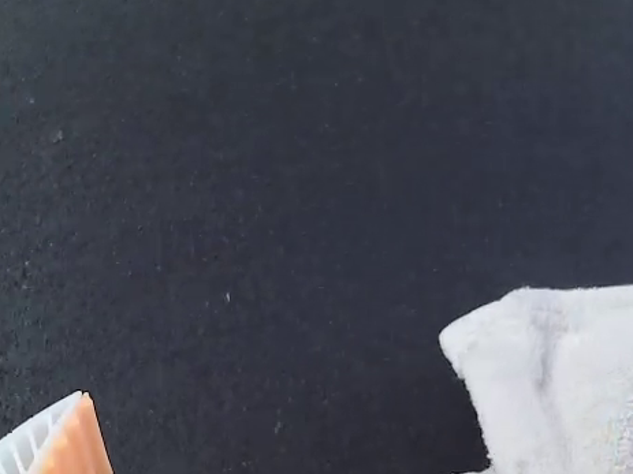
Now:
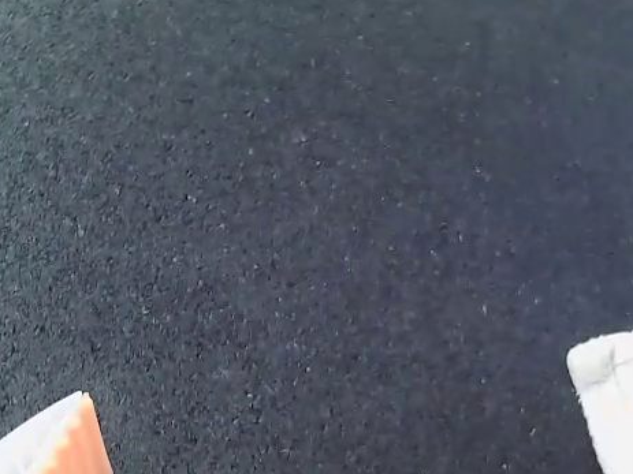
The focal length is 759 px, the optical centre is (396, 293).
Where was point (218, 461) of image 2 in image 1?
out of view
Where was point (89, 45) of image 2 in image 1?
out of view
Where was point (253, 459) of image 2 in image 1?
hidden
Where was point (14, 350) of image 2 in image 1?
out of view
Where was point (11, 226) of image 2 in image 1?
out of view
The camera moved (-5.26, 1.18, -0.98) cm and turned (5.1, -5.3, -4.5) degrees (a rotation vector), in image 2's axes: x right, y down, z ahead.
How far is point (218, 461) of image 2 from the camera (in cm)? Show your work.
Same point in image 1: out of view, so can't triangulate
Depth by eye ~ 18.0 cm
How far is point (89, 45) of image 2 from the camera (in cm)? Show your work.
Same point in image 1: out of view, so can't triangulate
Depth by eye ~ 22.9 cm
